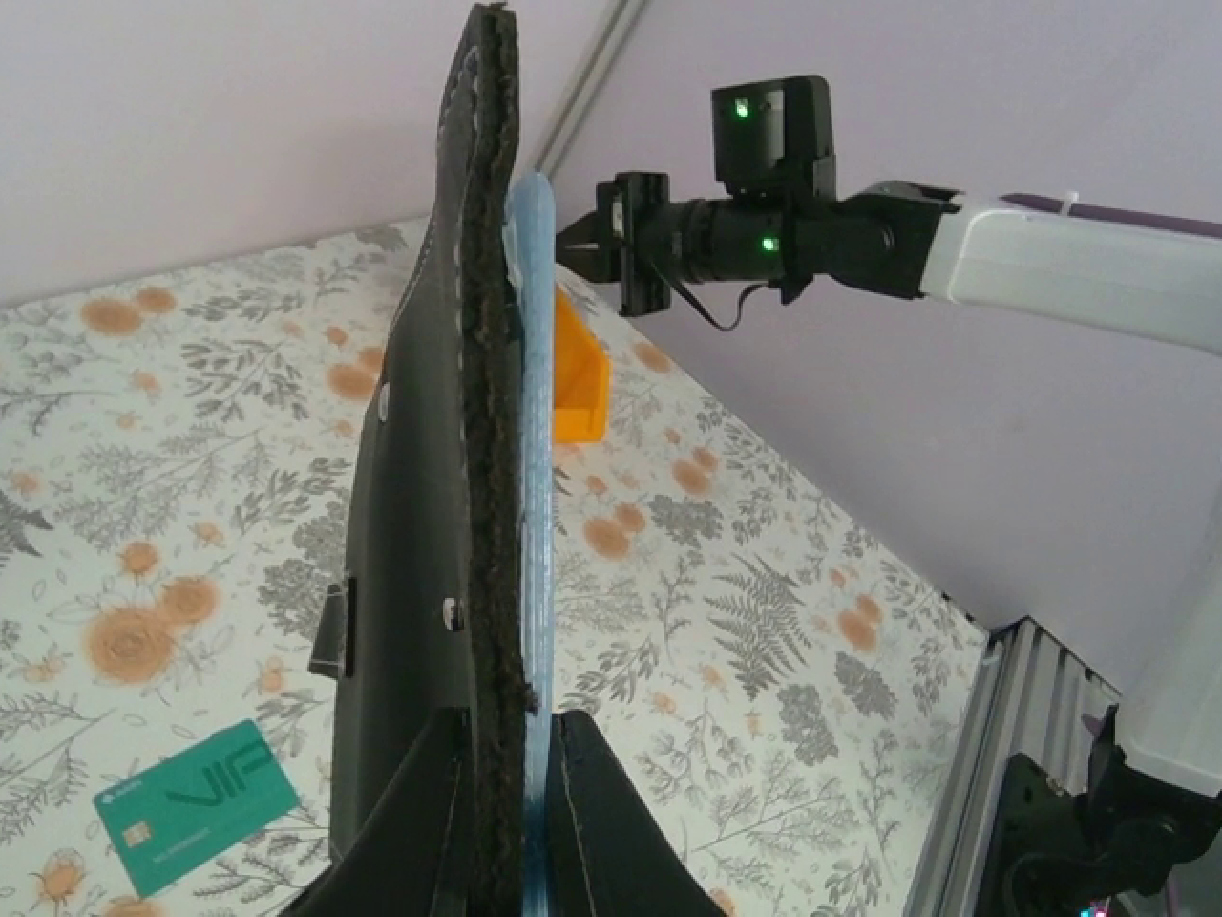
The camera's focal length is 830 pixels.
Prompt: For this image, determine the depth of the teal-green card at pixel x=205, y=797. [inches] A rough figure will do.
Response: Estimated at 16 inches.

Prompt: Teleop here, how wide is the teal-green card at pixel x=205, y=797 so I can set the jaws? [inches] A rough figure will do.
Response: Something like 2 inches.

